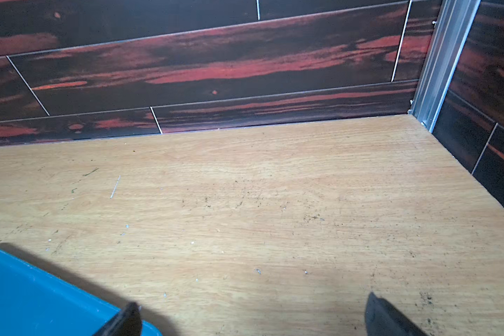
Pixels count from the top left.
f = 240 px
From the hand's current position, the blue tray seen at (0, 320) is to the left.
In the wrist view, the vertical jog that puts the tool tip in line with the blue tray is 11.4 cm down.
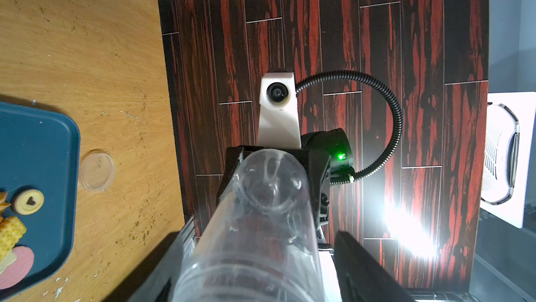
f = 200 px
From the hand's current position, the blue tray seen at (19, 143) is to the left.
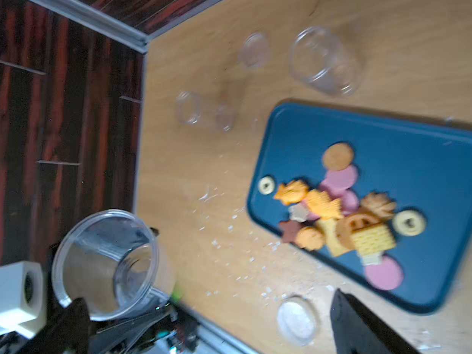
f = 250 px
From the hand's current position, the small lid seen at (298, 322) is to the right.
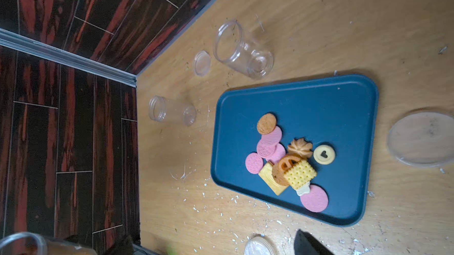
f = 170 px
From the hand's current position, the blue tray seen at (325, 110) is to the right.
